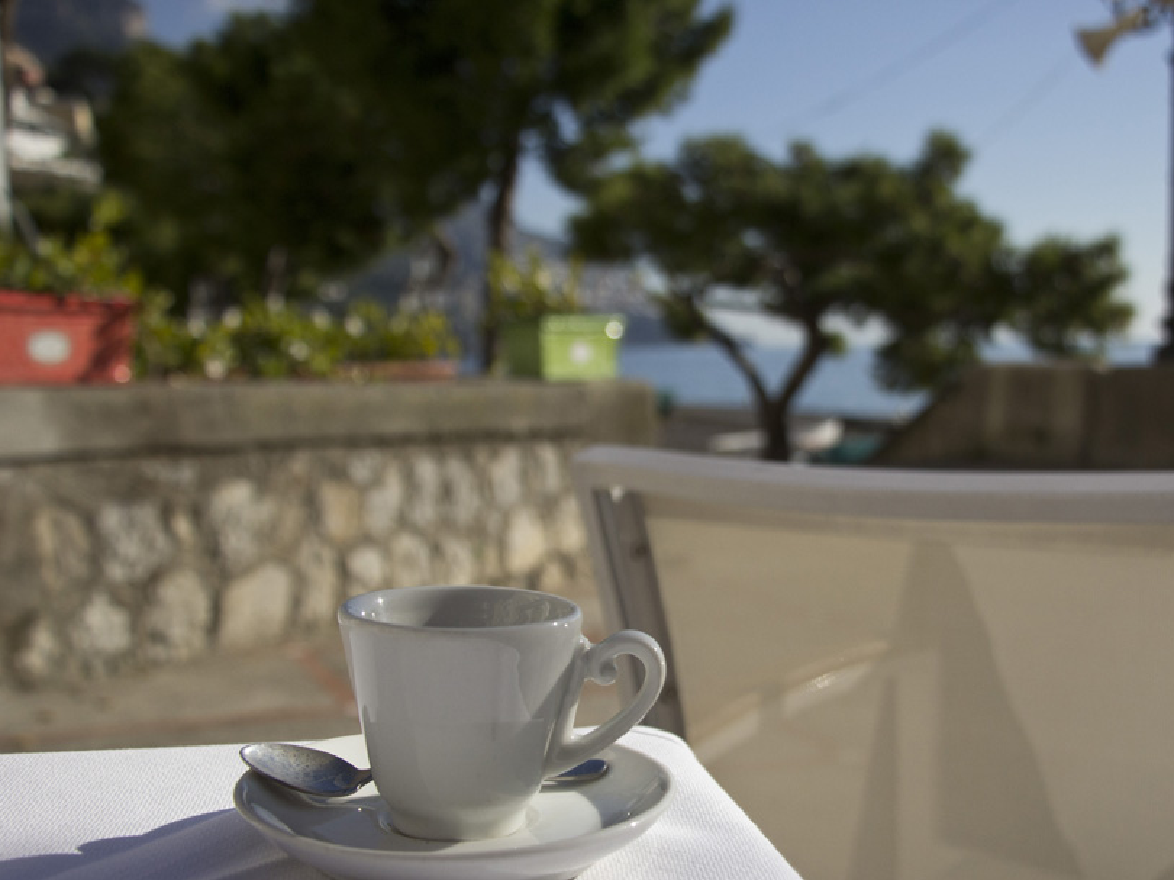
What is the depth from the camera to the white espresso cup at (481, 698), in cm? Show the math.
Opposite edges: (349, 675), (666, 675)
Physical size across the line of sight: about 15.7 cm
Apparent size = 666 - 349 = 317 px
Focal length: about 1080 px
Distance = focal length * physical size / apparent size = 1080 * 15.7 / 317 = 53.5 cm
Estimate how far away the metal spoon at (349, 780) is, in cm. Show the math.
Opposite edges: (241, 761), (601, 777)
Physical size across the line of sight: about 19.5 cm
Apparent size = sqrt((601 - 241)^2 + (777 - 761)^2) = 360 px
Distance = focal length * physical size / apparent size = 1080 * 19.5 / 360 = 58.5 cm
